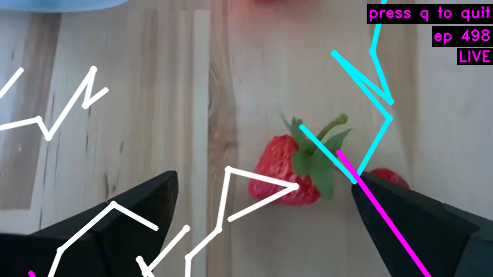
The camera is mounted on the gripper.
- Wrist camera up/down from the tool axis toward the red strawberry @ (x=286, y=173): Up
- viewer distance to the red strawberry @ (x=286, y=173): 0.10 m
